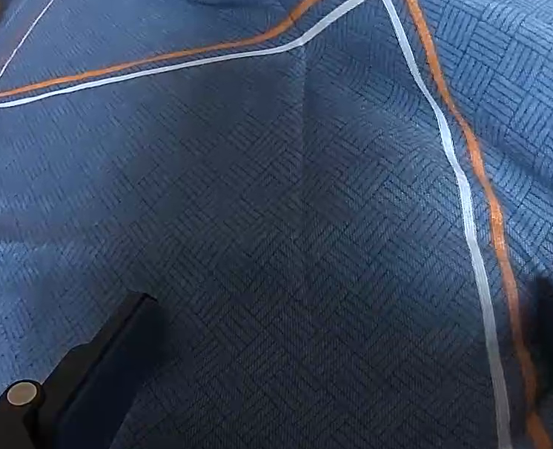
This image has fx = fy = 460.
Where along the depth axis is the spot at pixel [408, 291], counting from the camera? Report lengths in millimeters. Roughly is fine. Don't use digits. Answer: One hundred eight millimetres.
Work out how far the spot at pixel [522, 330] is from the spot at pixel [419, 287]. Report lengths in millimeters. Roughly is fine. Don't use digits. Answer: Twenty-eight millimetres.
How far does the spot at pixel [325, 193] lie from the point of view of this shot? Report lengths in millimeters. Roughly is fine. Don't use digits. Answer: One hundred twenty-seven millimetres.
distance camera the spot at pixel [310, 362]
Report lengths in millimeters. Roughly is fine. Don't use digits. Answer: One hundred six millimetres.
